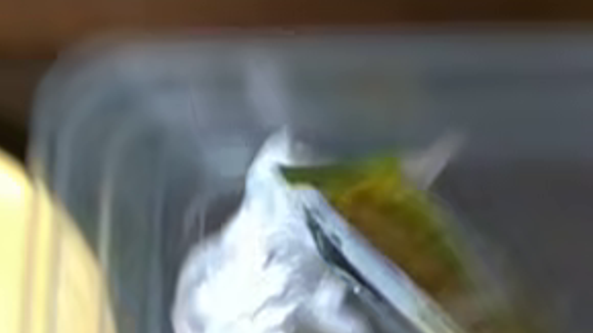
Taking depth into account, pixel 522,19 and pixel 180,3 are 15 centimetres apart.
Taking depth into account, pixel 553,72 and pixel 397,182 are 10 centimetres apart.
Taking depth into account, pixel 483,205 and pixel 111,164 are 15 centimetres apart.
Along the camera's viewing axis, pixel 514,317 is 25 centimetres out.
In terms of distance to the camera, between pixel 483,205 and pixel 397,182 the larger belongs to pixel 483,205.
